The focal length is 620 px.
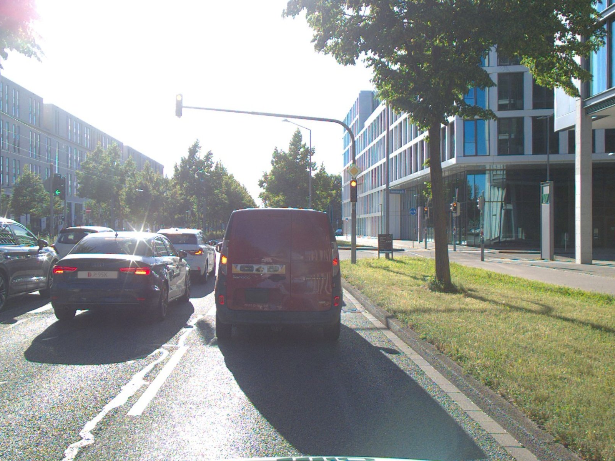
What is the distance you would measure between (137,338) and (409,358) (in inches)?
148

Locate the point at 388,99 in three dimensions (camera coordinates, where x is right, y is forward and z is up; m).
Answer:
(2.09, 16.13, 3.24)

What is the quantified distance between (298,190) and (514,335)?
5922 centimetres

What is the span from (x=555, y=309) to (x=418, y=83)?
5.74 m

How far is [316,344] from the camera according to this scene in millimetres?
8464

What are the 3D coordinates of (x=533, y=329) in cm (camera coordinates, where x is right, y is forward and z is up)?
(318, 883, -133)

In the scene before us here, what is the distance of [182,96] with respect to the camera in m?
23.7

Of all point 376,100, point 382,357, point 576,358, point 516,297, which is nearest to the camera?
point 576,358

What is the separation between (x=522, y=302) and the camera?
12.5m

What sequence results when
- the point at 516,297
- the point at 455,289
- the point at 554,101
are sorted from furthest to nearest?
1. the point at 554,101
2. the point at 455,289
3. the point at 516,297

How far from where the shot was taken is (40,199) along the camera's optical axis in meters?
77.9

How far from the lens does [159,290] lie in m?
9.68

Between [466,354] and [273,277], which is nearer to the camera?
[466,354]

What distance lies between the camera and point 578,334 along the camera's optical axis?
28.0 feet

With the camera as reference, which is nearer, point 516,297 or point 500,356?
point 500,356

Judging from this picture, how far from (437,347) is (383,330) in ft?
6.58

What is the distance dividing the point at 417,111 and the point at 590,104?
19030mm

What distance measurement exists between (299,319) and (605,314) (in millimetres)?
5841

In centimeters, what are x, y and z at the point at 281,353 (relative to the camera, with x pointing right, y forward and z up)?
(-32, 764, -144)

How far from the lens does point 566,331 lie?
28.9 ft

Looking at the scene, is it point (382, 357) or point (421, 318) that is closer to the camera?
point (382, 357)

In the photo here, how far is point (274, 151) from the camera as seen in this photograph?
69960 mm

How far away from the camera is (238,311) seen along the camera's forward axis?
811 centimetres
